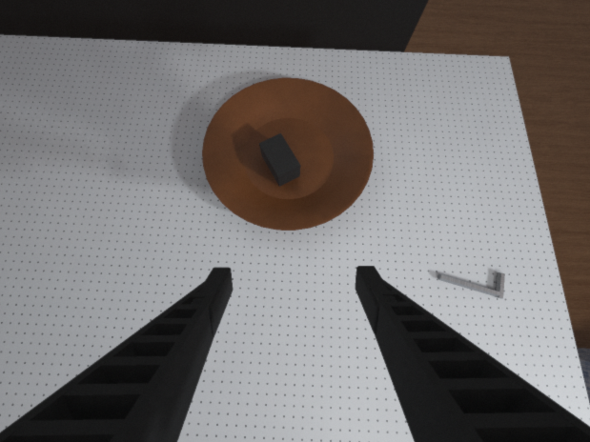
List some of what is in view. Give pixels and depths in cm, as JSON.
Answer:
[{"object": "plate", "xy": [313, 139], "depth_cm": 28.5}, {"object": "block", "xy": [280, 159], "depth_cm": 24.9}, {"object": "hex key", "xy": [478, 287], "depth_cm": 24.1}]

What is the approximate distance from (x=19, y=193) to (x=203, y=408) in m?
0.30

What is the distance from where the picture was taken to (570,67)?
1.50m

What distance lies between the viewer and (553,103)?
1427 mm

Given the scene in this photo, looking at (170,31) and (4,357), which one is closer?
(4,357)

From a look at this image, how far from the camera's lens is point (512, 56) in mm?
1515

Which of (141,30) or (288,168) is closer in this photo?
(288,168)

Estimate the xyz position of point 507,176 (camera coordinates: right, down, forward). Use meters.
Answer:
(0.243, -0.051, 0.279)

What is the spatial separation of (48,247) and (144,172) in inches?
4.73

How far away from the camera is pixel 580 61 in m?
1.51

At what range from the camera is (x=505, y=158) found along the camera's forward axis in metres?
0.28

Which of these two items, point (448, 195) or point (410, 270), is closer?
point (410, 270)

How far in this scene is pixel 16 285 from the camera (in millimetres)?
244

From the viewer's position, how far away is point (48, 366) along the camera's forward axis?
0.23 meters

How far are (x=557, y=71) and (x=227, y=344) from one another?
2.33 meters

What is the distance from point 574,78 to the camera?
1.48m

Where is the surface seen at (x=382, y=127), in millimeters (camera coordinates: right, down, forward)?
(106, -113, 294)

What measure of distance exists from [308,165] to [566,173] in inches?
70.46
